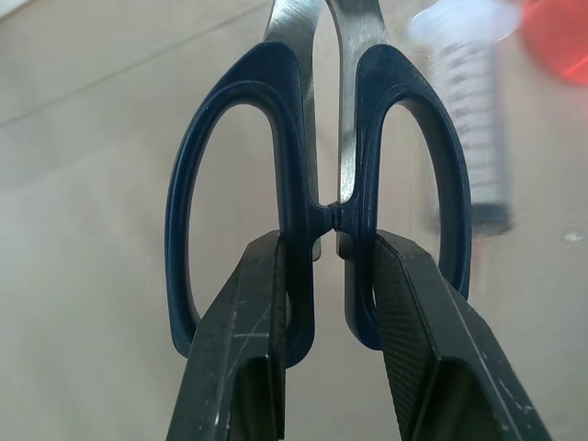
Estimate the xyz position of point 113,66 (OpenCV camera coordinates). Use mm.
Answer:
(-100, -88, 199)

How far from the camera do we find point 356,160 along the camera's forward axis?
88mm

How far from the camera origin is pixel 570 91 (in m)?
0.21

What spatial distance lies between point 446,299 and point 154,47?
207mm

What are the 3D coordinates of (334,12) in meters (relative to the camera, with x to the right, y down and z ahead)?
(0.010, -0.052, 0.087)

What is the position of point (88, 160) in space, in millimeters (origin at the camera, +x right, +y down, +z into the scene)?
(-109, -34, 191)

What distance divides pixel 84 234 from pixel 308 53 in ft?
0.51

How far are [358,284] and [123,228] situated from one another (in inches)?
5.53

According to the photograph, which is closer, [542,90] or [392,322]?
[392,322]

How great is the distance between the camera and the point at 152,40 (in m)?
0.20

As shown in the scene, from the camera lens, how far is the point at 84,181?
18.9cm

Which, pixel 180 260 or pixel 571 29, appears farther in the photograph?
pixel 571 29

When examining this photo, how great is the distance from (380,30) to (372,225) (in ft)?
0.16

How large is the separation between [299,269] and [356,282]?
0.01m

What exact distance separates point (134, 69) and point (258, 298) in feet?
0.61

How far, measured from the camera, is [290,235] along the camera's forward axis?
0.288 feet

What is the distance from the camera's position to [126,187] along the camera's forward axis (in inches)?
7.40

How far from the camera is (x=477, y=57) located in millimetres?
209

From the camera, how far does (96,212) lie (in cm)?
18.6

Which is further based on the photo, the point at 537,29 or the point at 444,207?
the point at 537,29

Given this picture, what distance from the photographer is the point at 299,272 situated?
8.9cm
